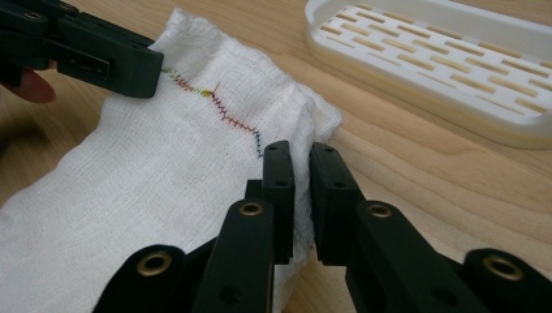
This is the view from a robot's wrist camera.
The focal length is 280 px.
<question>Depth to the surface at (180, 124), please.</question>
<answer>Approximately 13.7 cm.</answer>
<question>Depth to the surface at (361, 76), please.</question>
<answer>Approximately 17.3 cm.</answer>
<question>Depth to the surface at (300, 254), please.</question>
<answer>Approximately 8.9 cm.</answer>
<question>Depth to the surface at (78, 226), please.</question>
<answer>Approximately 11.8 cm.</answer>
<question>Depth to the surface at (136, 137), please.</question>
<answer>Approximately 14.1 cm.</answer>
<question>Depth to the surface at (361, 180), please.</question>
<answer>Approximately 13.6 cm.</answer>
